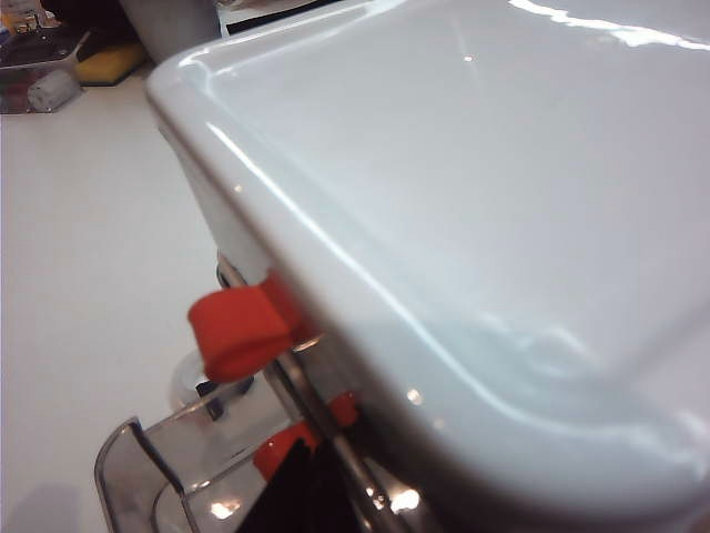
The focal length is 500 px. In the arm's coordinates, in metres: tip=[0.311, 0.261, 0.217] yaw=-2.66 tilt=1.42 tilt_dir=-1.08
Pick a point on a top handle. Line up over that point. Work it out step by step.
Top handle: pixel (239, 322)
Going straight down, the gripper lands: below the image
Error right in the image: about -0.011 m
Error up in the image: about 0.011 m
Image right, in the arm's axes = (cos(yaw), sin(yaw)) = (cos(-2.66), sin(-2.66)) = (-0.886, -0.463)
Image up, in the arm's axes = (-sin(yaw), cos(yaw)) = (0.463, -0.886)
Move = error right * image right + error up * image up = -0.011 * (-0.886, -0.463) + 0.011 * (0.463, -0.886) = (0.015, -0.005) m
Target = tip + move = (0.311, 0.261) + (0.015, -0.005) = (0.326, 0.256) m
Length of the move = sqrt(0.015^2 + (-0.005)^2) = 0.016 m
Lined up before the move (within 0.02 m)? 0.016 < 0.02, so yes
